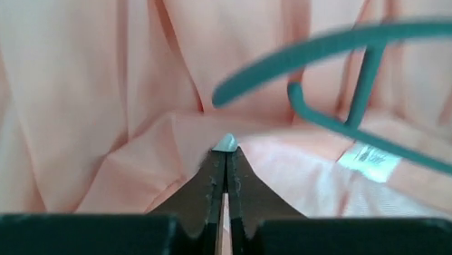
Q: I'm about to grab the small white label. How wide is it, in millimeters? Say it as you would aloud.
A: twenty-two millimetres
